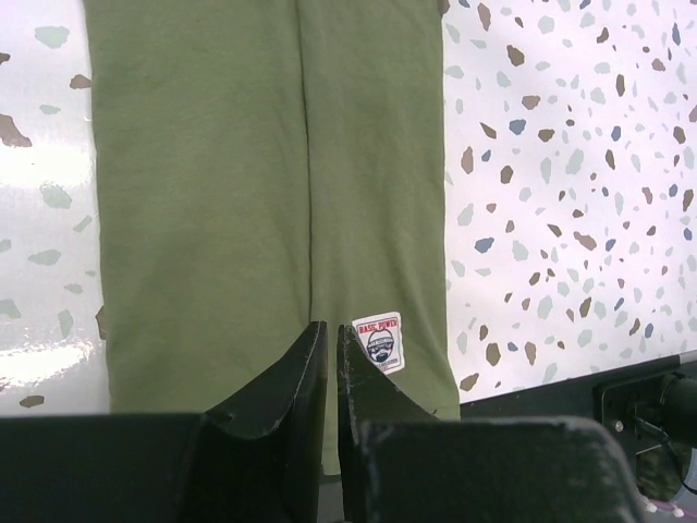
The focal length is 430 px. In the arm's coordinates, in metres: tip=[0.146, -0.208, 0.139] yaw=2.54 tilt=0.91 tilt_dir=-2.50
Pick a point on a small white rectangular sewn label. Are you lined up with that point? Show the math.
Small white rectangular sewn label: at (378, 331)
Where the gripper would land if lowered straight down: (261, 303)
Offset right in the image ≈ 0.082 m
Offset up in the image ≈ -0.022 m
Image right, in the arm's axes = (cos(yaw), sin(yaw)) = (cos(2.54), sin(2.54)) = (-0.824, 0.566)
Image up, in the arm's axes = (-sin(yaw), cos(yaw)) = (-0.566, -0.824)
Move = offset right × image right + offset up × image up = 0.082 × (-0.824, 0.566) + (-0.022) × (-0.566, -0.824) = (-0.055, 0.065) m
New position = tip + move = (0.146, -0.208) + (-0.055, 0.065) = (0.091, -0.143) m
Length of the move = √((-0.055)² + 0.065²) = 0.085 m
Lined up (within 0.02 m)? 0.085 ≥ 0.02, so no
